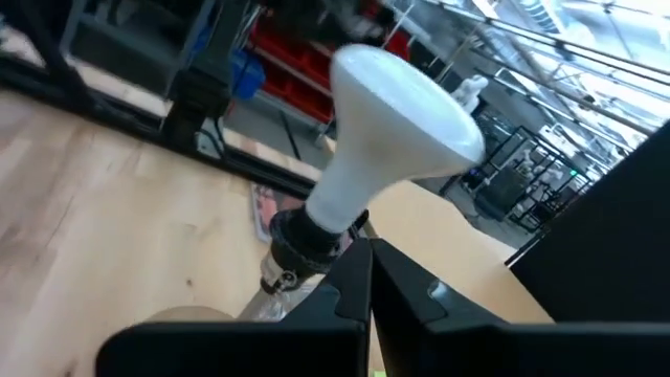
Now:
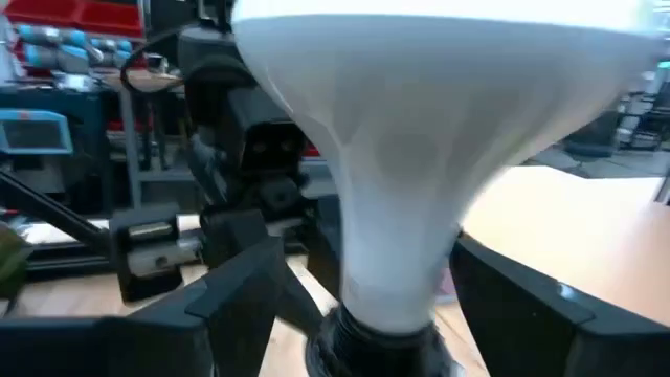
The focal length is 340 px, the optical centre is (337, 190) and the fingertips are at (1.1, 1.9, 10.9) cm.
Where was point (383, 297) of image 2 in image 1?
[331, 210]
